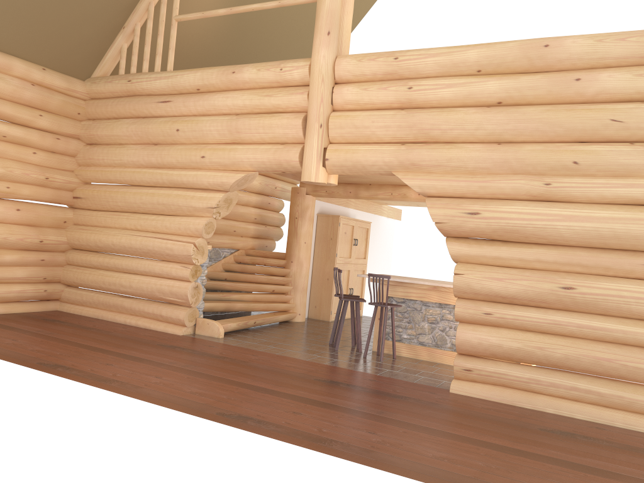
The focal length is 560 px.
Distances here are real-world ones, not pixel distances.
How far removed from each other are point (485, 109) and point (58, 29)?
735 cm

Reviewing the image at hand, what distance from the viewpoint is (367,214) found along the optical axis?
15430 millimetres

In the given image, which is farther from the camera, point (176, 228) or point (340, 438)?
point (176, 228)

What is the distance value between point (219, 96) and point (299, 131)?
1.74 meters

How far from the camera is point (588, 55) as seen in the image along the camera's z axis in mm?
6587

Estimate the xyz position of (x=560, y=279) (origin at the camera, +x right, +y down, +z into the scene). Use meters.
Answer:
(2.80, 0.45, 6.55)

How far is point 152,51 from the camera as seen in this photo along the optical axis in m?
11.2

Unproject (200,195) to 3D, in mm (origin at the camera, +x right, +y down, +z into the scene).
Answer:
(-2030, -771, 9305)

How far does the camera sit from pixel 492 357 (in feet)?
22.8

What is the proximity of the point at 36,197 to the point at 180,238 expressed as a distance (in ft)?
9.68

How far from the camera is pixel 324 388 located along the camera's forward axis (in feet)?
21.6

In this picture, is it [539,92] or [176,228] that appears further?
[176,228]

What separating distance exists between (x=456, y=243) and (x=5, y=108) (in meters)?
7.64

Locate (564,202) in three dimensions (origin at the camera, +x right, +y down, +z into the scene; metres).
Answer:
(2.91, -0.46, 6.69)

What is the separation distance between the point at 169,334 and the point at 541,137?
6313mm

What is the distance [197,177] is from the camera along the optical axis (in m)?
9.23

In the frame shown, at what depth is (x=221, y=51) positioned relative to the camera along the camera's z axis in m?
12.4

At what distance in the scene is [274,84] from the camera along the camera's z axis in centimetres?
874

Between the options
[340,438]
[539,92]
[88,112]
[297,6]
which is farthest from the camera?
[297,6]

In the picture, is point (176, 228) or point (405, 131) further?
point (176, 228)

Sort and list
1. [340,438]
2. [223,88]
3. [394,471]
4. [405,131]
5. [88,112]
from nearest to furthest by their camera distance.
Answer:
[394,471], [340,438], [405,131], [223,88], [88,112]

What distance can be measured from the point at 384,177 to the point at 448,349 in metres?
3.33

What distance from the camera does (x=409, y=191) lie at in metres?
11.0
